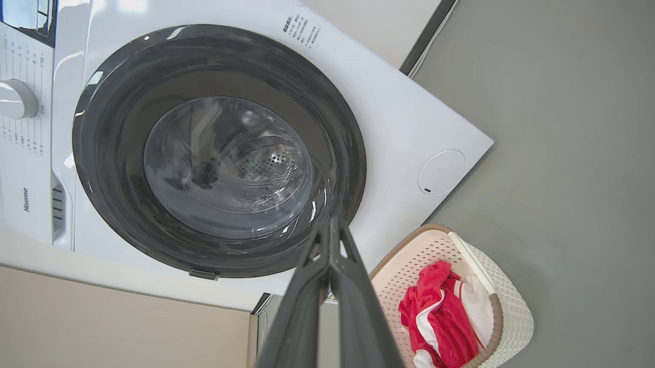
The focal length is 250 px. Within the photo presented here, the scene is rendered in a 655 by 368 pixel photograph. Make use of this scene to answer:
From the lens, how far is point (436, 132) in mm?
488

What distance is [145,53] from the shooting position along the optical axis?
0.327 m

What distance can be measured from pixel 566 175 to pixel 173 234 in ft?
2.424

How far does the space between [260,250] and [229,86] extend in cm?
35.9

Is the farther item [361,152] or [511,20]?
[511,20]

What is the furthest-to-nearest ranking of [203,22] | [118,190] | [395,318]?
[395,318]
[118,190]
[203,22]

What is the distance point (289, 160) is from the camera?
507 millimetres

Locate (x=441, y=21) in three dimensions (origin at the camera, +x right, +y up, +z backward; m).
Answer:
(0.374, 0.534, -0.802)

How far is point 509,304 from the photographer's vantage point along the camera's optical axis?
318 mm

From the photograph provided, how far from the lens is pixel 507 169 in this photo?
1.666 ft

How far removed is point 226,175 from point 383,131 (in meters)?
0.324

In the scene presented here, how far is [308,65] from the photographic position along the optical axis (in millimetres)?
371

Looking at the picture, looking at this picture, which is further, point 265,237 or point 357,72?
point 265,237

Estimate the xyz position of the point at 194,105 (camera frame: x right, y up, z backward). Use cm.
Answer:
(-21.8, 13.0, -40.9)

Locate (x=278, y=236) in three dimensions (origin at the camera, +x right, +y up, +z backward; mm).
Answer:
(-109, -120, -570)

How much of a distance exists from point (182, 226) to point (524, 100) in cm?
76.5

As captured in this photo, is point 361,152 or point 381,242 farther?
point 381,242

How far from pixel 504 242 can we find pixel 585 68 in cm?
35.1

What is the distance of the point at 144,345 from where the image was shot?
41.29 inches

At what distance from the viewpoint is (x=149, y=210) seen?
1.543ft

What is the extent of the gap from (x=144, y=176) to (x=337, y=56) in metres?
0.391

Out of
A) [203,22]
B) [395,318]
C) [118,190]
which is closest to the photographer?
[203,22]

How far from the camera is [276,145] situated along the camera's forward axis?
0.489 m
